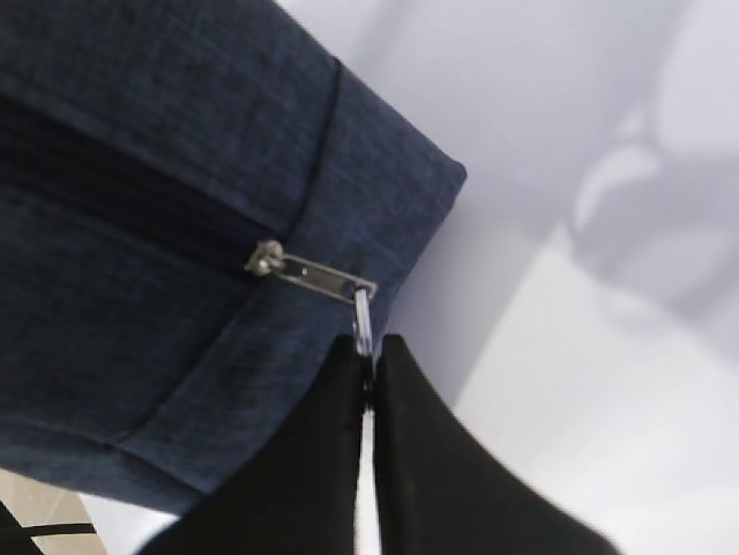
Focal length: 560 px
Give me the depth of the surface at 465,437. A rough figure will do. ~3 in
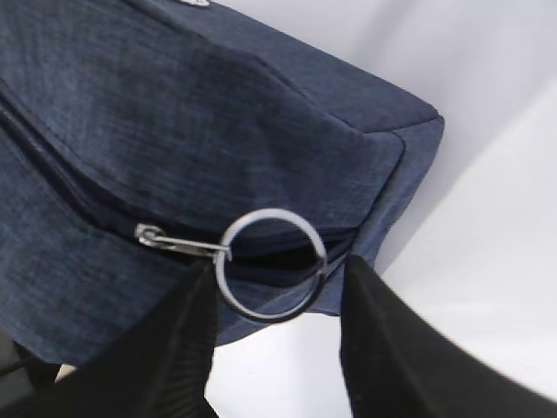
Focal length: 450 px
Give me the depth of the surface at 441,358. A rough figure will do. ~3 in
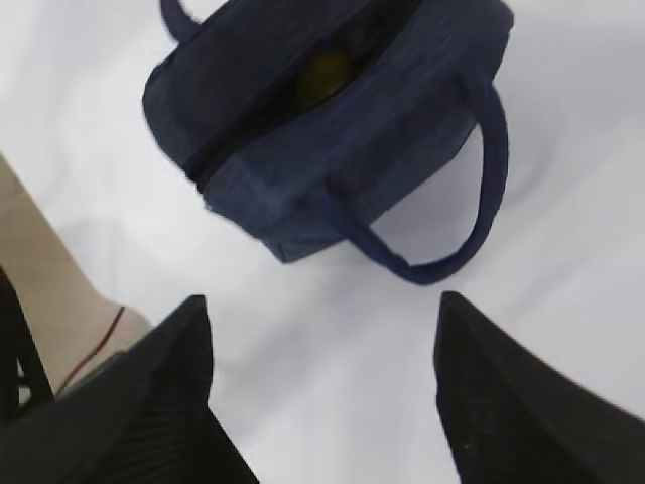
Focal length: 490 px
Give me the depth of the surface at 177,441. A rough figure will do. ~4 in
